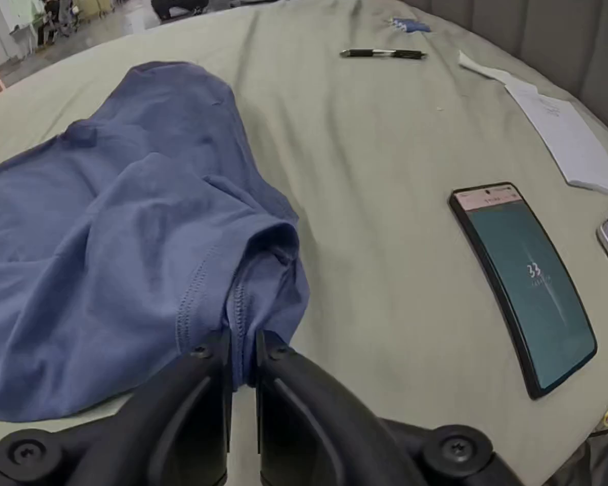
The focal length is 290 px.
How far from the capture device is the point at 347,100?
0.999 feet

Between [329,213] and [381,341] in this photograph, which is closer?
[381,341]

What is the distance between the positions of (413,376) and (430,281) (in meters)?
0.062

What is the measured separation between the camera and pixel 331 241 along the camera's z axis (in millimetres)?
199

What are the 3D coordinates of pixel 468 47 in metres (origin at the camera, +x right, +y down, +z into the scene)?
(0.347, -0.358, 0.435)

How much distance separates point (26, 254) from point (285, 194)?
0.227m

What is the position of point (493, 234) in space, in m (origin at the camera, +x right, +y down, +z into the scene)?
(0.143, -0.003, 0.194)

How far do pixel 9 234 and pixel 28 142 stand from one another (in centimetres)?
24.0

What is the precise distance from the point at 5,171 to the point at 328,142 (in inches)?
16.35

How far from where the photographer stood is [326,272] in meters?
0.186

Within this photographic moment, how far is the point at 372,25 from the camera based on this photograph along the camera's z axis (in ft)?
1.621

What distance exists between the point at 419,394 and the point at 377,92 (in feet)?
1.024

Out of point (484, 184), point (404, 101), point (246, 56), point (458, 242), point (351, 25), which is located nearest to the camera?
point (458, 242)

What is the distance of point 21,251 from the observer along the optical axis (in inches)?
6.56

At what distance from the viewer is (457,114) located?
0.967 ft

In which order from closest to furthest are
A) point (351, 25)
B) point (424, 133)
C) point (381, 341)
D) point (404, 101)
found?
1. point (381, 341)
2. point (424, 133)
3. point (404, 101)
4. point (351, 25)

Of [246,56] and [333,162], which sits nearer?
[333,162]

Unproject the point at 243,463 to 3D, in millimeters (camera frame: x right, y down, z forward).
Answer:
(-25, 121, 128)

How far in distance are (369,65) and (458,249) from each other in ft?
1.003

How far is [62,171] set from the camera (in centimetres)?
22.4

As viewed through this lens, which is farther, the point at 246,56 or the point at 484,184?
the point at 246,56

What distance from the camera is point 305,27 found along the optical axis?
0.492 metres

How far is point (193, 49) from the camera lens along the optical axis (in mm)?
445
